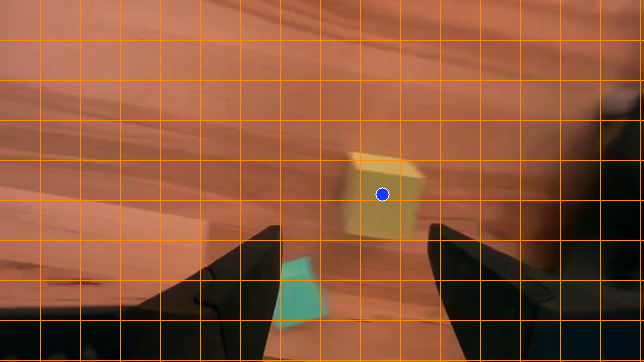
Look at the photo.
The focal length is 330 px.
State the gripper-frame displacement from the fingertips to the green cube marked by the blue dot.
1 cm right, 0 cm up, 3 cm forward
